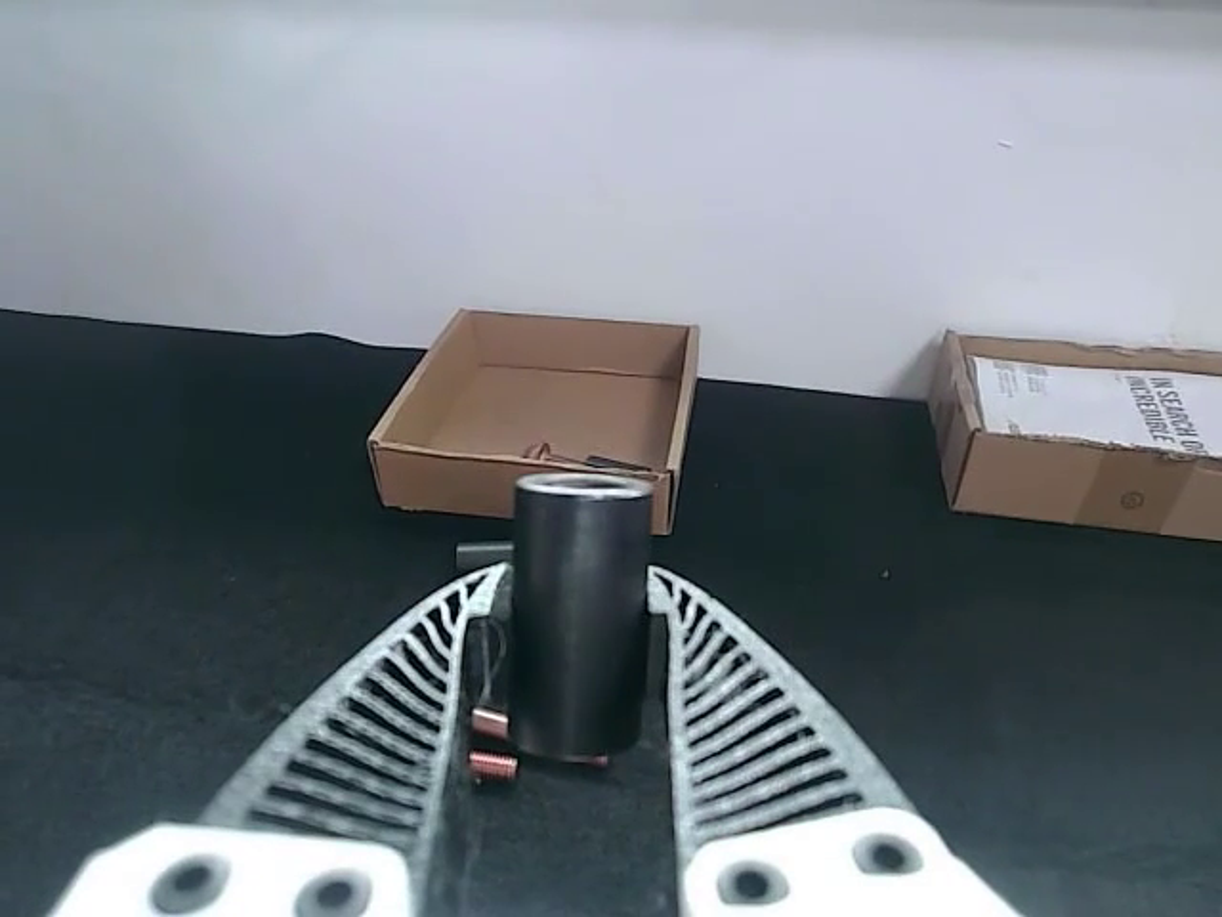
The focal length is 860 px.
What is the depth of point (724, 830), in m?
0.084
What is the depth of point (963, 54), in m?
0.447
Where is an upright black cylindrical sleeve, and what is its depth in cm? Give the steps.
Location: (579, 631)
Edges: (512, 616), (648, 619)
Size in the image = sqrt((648 - 512)**2 + (619 - 616)**2) = 136 px
Physical size ~ 1.9 cm
Depth = focal length * physical size / size in the image = 860 * 1.9 / 136 = 12.0 cm
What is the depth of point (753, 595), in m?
0.422
